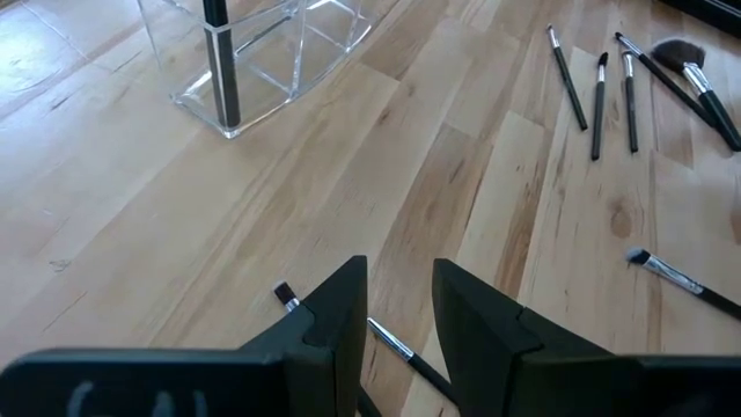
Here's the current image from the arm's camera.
(1) Per the end effector's camera, does it need to go up or down to point at the thin dark-handled makeup brush near x=606, y=56?
Solution: Up
(2) if the hand moves 8in straight ahead, does it still fall short of the thin dark-handled makeup brush near x=606, y=56
True or false?
Solution: True
(3) Which way should the end effector shift to line up with the thin dark-handled makeup brush near x=606, y=56, left or right?
Solution: Right
